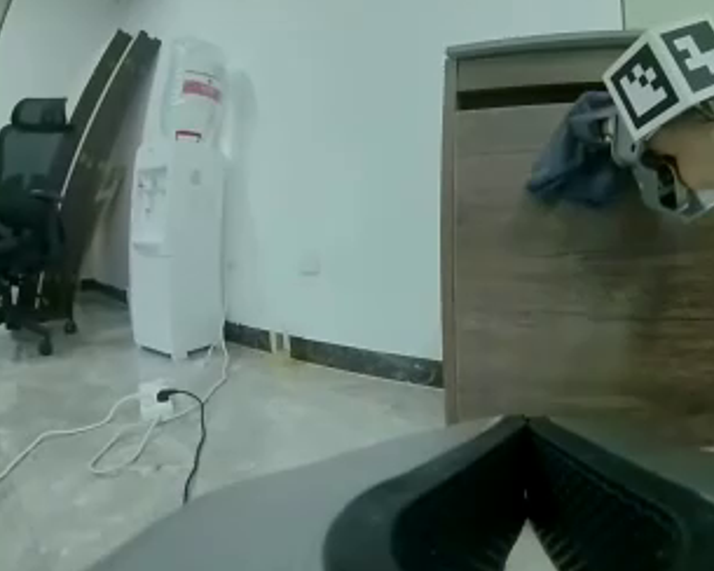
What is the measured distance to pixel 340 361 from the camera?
131.8 cm

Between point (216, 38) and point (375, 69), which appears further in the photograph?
point (216, 38)

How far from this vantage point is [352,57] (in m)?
1.171

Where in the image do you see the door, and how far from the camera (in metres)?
[584,324], 0.357 metres

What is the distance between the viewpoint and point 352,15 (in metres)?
1.166

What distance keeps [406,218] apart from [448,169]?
656 mm

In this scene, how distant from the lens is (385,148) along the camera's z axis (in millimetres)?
1114

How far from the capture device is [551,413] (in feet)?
1.298

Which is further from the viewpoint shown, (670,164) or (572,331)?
(572,331)

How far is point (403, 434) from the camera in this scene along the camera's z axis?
0.864 meters

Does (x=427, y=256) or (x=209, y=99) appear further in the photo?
(x=209, y=99)

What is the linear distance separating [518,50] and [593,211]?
237mm

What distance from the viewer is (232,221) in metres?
1.613

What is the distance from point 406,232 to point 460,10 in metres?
0.747

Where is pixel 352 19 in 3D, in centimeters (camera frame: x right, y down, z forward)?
(-9.6, -96.9, 116.6)

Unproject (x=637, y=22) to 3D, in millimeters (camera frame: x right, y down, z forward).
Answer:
(839, -899, 714)

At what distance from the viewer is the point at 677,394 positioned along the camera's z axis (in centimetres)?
29.5

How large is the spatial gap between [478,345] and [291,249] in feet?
3.491

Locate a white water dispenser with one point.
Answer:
(181,207)
